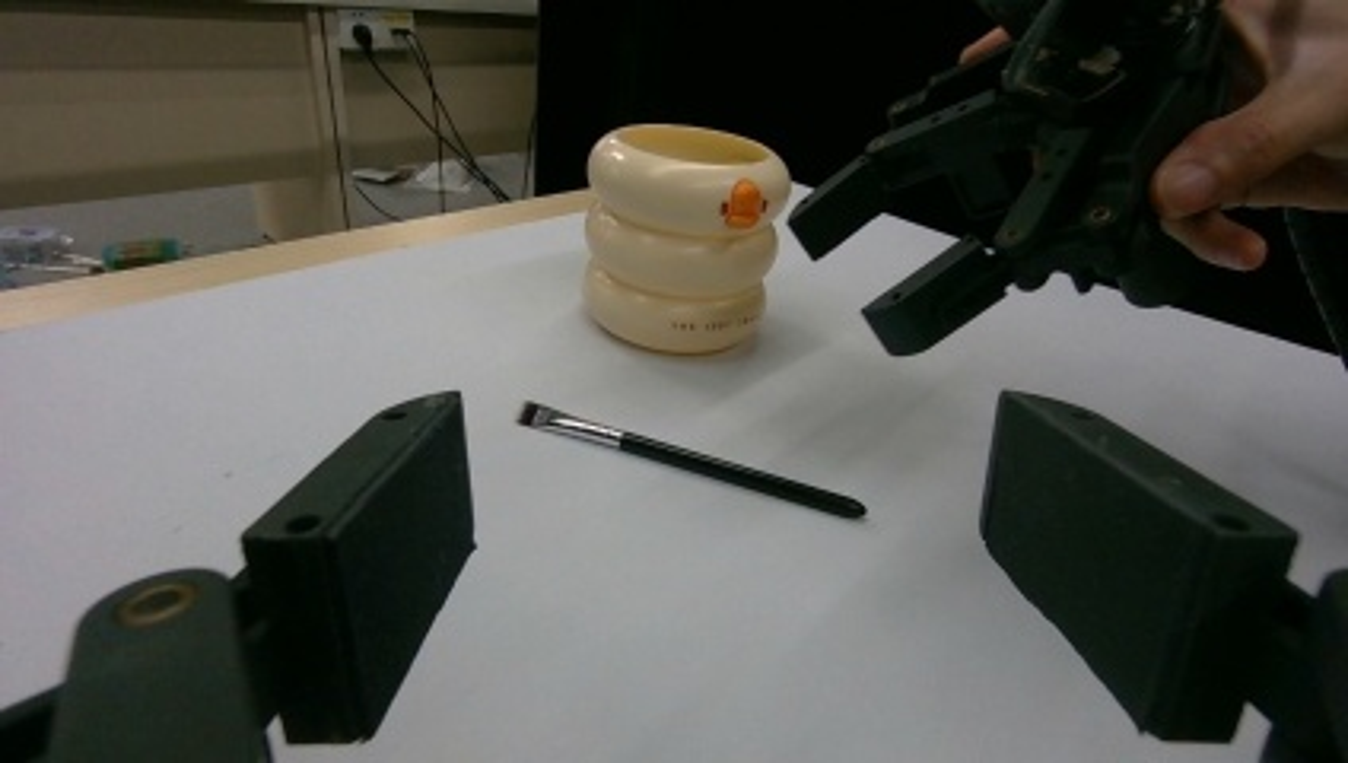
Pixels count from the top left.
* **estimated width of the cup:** 96 millimetres
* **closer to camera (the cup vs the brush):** the brush
